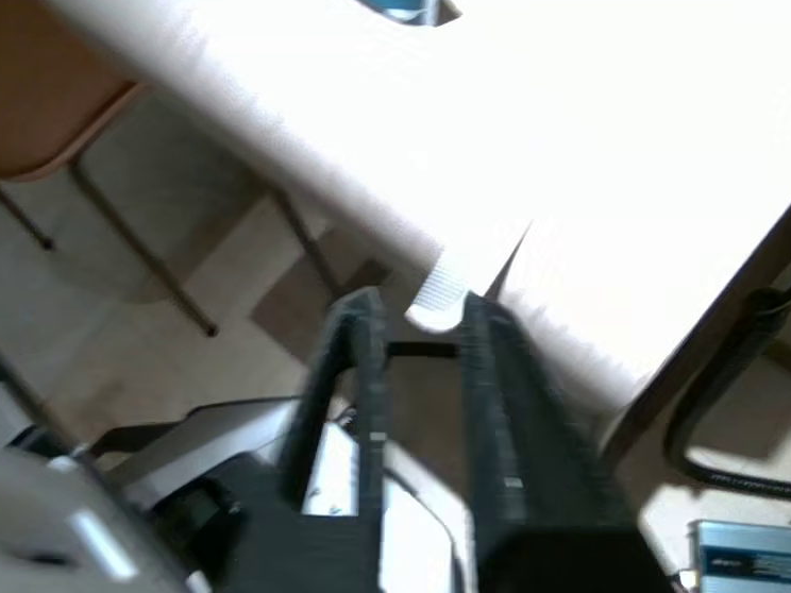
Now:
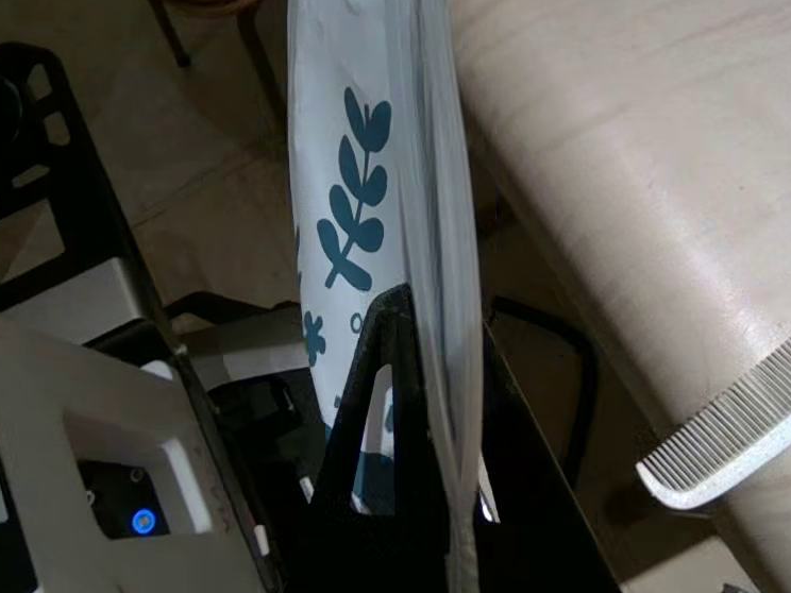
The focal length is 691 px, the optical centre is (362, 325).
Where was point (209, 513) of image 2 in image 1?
[135, 565]
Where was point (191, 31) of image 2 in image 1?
[49, 215]
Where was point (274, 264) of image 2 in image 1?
[181, 385]
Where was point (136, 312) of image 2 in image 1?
[25, 423]
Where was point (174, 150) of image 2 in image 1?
[61, 322]
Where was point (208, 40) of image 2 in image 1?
[66, 218]
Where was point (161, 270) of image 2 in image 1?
[79, 435]
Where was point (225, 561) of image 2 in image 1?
out of view
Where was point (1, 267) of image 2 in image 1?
out of view
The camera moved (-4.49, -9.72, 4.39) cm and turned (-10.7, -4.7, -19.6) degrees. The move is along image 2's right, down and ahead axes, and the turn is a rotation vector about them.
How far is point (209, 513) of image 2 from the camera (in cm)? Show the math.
Same point in image 1: (135, 565)
Lens distortion: small
With the camera's turn undone = (135, 565) rotated by (10.7, 4.7, 19.6) degrees = (160, 352)
Disparity in y = 352 − 513 = -161 px
Pixels from centre = 352 − 325 = 27 px
Depth = (focal length × move down − pixels from centre × move ahead) ÷ disparity = (691 × (-9.72) − 27 × 4.39) ÷ (-161) = (-6716.52 − 118.53) ÷ (-161) = -6835.05 ÷ (-161) = 42.5 cm
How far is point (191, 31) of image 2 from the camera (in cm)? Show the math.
Same point in image 1: (49, 215)
Lens distortion: small
With the camera's turn undone = (49, 215) rotated by (10.7, 4.7, 19.6) degrees = (175, -9)
Disparity in y = -9 − 31 = -40 px
Pixels from centre = -9 − 325 = -334 px
Depth = (focal length × move down − pixels from centre × move ahead) ÷ disparity = (691 × (-9.72) − (-334) × 4.39) ÷ (-40) = (-6716.52 − (-1466.26)) ÷ (-40) = -5250.26 ÷ (-40) = 131.3 cm
